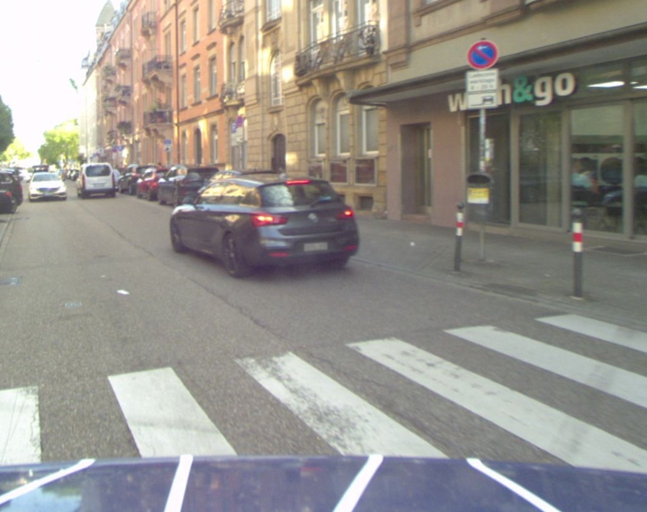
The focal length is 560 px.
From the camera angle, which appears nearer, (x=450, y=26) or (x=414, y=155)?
(x=450, y=26)

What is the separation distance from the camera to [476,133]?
12635mm

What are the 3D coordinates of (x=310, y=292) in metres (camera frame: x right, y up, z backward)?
(-0.24, -0.46, -7.64)

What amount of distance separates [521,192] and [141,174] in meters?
20.5

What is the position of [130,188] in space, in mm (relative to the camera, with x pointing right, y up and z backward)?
(-10735, 3631, -29346)

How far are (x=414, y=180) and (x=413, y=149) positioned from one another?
29.5 inches

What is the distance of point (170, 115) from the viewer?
116 feet

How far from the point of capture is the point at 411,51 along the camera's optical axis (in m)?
13.8

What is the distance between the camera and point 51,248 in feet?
36.4

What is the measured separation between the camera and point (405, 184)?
14.7 m

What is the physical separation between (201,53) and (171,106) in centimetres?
815

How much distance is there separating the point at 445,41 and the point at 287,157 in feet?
27.9

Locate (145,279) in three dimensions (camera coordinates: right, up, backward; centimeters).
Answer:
(-276, -39, -837)

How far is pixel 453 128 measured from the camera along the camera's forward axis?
12.8 m

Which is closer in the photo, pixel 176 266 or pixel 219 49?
pixel 176 266

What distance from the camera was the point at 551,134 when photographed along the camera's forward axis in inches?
440

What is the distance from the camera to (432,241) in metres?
12.1

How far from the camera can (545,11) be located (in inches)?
407

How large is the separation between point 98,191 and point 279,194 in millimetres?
22227

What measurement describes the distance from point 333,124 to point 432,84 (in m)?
6.48

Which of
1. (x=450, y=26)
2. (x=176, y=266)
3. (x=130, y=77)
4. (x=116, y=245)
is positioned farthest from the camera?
(x=130, y=77)

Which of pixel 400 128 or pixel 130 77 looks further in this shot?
pixel 130 77

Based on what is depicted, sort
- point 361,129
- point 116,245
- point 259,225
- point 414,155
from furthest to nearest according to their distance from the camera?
point 361,129 → point 414,155 → point 116,245 → point 259,225
